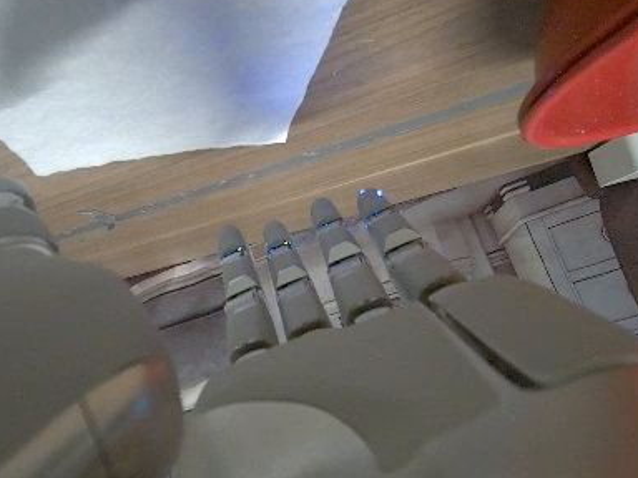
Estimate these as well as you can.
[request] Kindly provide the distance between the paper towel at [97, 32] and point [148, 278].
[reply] 50.7 centimetres
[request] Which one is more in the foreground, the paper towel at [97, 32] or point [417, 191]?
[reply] The paper towel at [97, 32]
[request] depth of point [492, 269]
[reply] 53.8 centimetres
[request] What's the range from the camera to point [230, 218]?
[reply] 38.8 centimetres
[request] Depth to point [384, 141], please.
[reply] 30.5 centimetres
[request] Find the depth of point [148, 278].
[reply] 56.7 centimetres
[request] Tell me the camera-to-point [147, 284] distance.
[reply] 56.5 centimetres
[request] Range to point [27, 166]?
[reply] 18.4 centimetres
